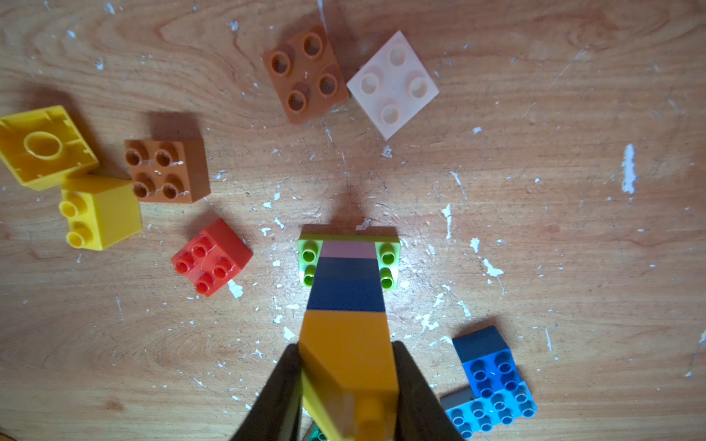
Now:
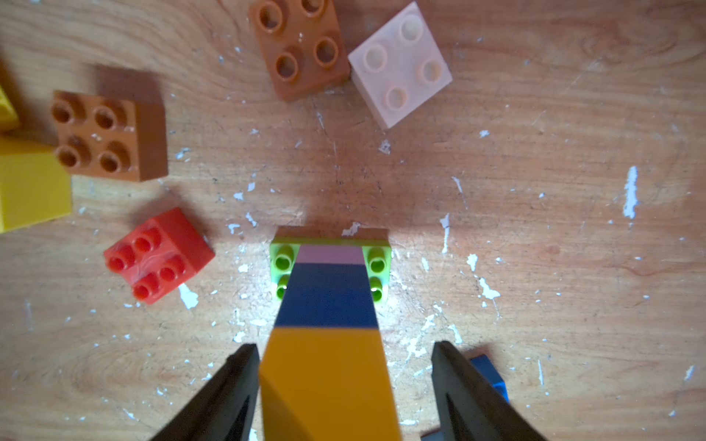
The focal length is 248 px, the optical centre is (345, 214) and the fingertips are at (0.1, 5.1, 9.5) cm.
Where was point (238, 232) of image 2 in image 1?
[270, 234]
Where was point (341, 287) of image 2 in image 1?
[356, 278]
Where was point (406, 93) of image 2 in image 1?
[398, 110]
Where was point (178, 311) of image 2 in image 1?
[228, 300]
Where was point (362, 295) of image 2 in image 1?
[373, 285]
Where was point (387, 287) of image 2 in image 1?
[396, 274]
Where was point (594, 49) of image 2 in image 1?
[581, 39]
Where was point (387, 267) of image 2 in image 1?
[396, 258]
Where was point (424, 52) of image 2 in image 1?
[411, 73]
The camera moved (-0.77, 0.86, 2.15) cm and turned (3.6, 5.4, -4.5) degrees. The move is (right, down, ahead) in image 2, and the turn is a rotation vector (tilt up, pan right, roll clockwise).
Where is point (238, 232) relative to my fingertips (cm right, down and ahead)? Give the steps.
In image 1: (270, 234)
Lens distortion: small, but non-square pixels can throw off triangulation
Estimated depth ≈ 13.6 cm
Right of the camera = (x - centre x) * depth / focal length = (238 - 345) * 13.6 / 248 = -5.9 cm
Down from the camera = (y - centre y) * depth / focal length = (232 - 214) * 13.6 / 248 = 1.0 cm
Offset = (right, down, depth) - fingertips = (-5.9, 1.0, 13.6) - (0.1, 5.1, 9.5) = (-6.0, -4.1, 4.1) cm
Is that point where the fingertips would close? no
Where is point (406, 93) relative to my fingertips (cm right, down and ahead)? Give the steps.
In image 1: (398, 110)
Lens distortion: small
Corrected for the turn = (398, 110) rotated by (-3.6, -5.4, 4.5) degrees = (380, 133)
Disparity in y = 133 - 93 = 40 px
Pixels from centre = 133 - 214 = -81 px
Depth = (focal length * move down - pixels from centre * move ahead) / disparity = (248 * 0.86 - (-81) * 2.15) / 40 = (213.28 - (-174.15)) / 40 = 387.43 / 40 = 9.7 cm
Right of the camera ≈ 2.4 cm
Down from the camera ≈ -4.4 cm
Offset = (right, down, depth) - fingertips = (2.4, -4.4, 9.7) - (0.1, 5.1, 9.5) = (2.3, -9.5, 0.2) cm
Is that point where the fingertips would close? no
